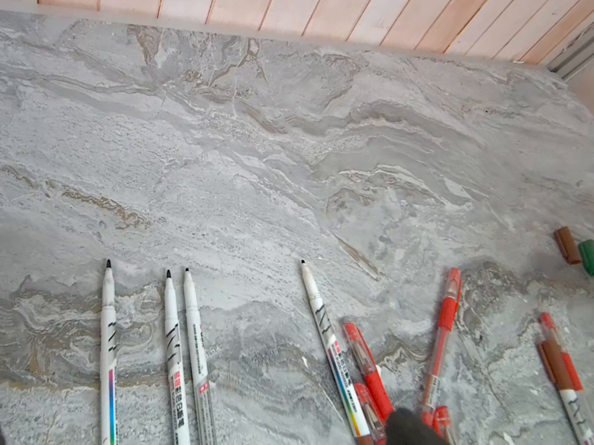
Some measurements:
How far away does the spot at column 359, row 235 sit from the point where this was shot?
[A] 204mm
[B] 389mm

[B] 389mm

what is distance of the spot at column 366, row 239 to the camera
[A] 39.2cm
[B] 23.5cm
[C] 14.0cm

[A] 39.2cm

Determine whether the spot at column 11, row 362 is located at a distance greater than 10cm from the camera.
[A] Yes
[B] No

[A] Yes

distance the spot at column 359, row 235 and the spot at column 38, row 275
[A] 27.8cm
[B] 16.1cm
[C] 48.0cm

[A] 27.8cm

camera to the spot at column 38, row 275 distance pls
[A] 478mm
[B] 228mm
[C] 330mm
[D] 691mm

[B] 228mm

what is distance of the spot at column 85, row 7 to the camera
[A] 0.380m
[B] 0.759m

[A] 0.380m

